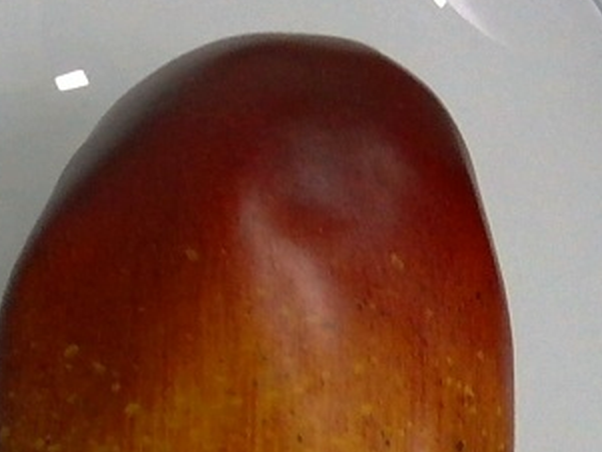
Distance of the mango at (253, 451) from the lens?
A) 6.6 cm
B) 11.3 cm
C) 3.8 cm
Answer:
A
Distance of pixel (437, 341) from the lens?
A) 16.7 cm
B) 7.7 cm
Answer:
B
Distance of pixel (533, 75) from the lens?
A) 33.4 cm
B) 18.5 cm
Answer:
B
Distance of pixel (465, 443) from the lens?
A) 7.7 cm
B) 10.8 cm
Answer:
A
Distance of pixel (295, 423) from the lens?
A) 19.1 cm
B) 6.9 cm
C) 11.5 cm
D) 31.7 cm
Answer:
B
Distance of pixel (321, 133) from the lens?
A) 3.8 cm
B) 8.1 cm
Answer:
B
